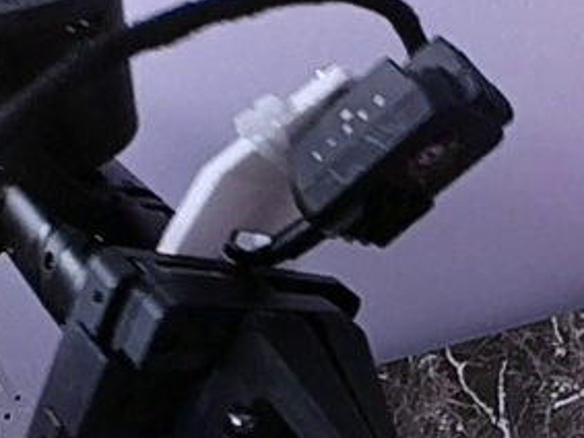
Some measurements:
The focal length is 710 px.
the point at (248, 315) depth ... 173 millimetres
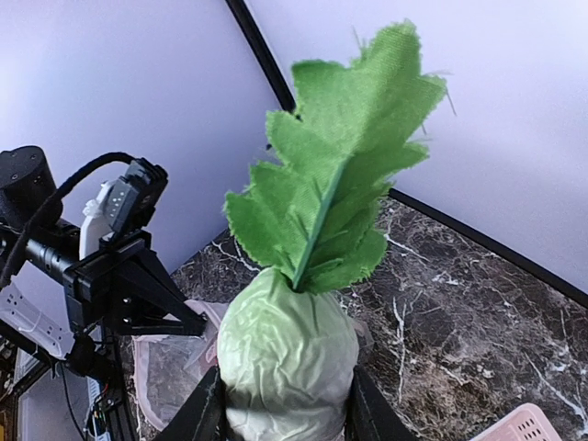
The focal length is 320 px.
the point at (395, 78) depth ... 61 millimetres
